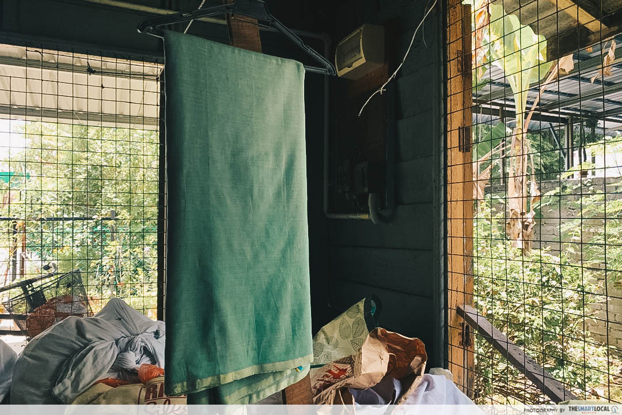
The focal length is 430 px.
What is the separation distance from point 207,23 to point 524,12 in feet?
5.53

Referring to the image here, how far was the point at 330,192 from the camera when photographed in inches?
99.6

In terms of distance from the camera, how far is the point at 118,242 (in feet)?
8.04

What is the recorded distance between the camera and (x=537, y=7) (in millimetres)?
1329

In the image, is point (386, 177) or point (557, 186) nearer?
point (386, 177)

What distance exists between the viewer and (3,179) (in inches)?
191

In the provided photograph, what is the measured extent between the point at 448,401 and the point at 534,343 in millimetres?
2125

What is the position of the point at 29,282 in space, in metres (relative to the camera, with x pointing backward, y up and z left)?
(-2.26, -0.40, 1.50)

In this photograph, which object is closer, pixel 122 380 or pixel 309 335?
pixel 309 335

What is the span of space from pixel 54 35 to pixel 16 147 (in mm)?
608

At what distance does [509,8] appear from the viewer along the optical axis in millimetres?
1438

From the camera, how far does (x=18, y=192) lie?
17.1 feet

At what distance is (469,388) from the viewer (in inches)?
63.1

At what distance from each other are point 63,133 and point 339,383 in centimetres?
646

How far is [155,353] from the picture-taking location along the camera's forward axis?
1.68 m

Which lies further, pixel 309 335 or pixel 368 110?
pixel 368 110

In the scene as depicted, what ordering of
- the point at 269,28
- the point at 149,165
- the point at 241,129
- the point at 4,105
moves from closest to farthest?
the point at 241,129, the point at 269,28, the point at 4,105, the point at 149,165

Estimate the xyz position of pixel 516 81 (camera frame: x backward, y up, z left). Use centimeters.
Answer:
(-193, 57, -93)

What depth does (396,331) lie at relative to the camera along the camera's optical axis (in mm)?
1935

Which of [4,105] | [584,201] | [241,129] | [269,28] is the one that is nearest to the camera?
[241,129]

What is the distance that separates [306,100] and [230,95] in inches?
68.2

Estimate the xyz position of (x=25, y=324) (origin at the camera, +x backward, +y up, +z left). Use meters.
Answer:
(-2.14, -0.58, 1.43)

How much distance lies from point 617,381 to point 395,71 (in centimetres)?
271
